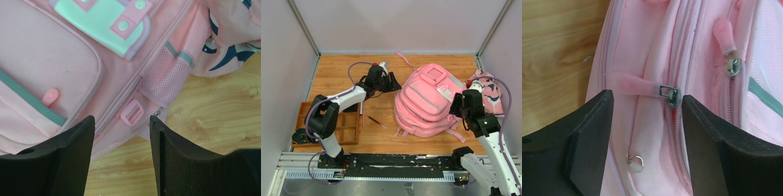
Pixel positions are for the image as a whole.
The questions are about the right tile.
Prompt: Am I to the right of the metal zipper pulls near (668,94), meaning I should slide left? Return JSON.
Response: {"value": false}

